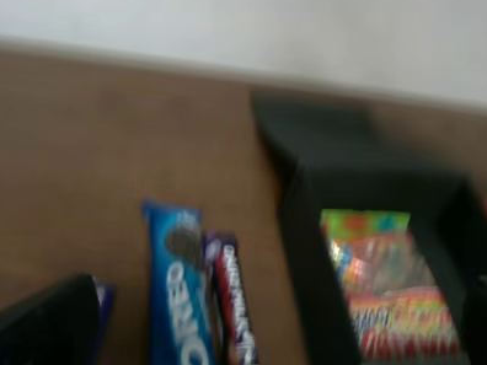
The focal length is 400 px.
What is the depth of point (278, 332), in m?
0.333
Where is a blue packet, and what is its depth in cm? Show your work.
Pixel: (180, 327)
Edge pixels: (151, 289), (206, 287)
Apparent size = √((206 - 151)² + (289 - 287)²) = 55 px
Real size ≈ 4.1 cm
Depth = focal length · real size / apparent size = 400 · 4.1 / 55 = 29.8 cm
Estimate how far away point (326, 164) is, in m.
0.386
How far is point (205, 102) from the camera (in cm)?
54.4
